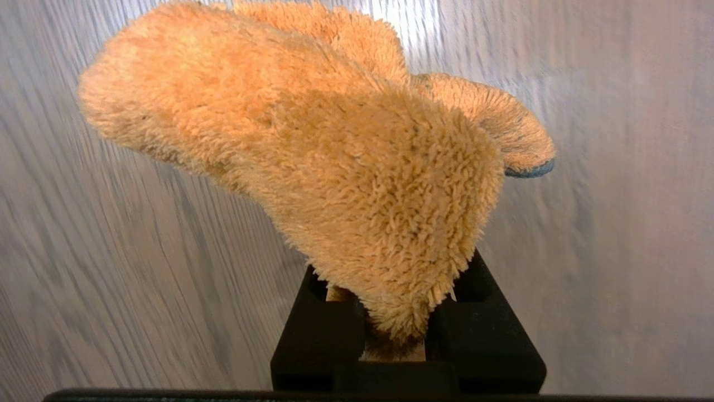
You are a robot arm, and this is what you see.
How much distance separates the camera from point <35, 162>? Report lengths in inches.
Maybe 14.1 in.
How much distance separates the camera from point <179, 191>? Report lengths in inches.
Maybe 14.5 in.
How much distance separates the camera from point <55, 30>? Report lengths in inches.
Maybe 12.9 in.
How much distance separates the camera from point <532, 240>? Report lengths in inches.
Maybe 14.7 in.
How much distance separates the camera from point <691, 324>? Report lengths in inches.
Maybe 15.9 in.
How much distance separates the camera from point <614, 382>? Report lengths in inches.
Maybe 16.5 in.
